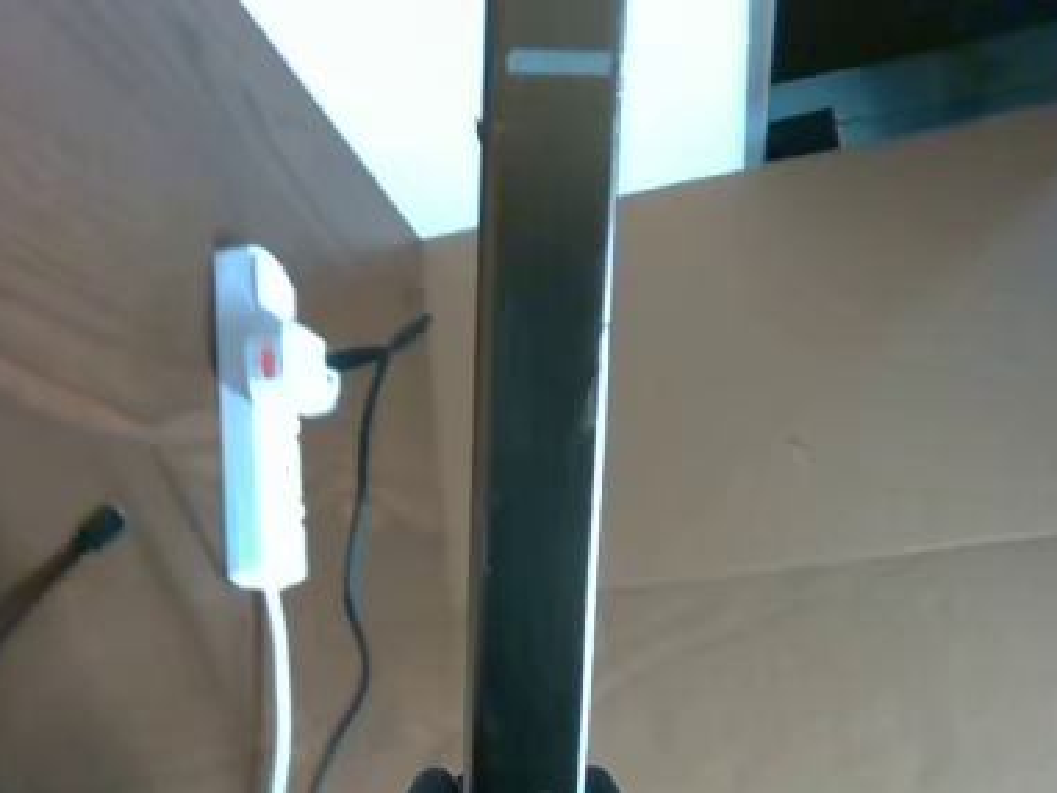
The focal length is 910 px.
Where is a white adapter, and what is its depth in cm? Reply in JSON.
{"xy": [273, 375], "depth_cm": 51.1}
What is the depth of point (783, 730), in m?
0.830
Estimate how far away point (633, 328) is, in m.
0.918
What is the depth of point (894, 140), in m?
0.868
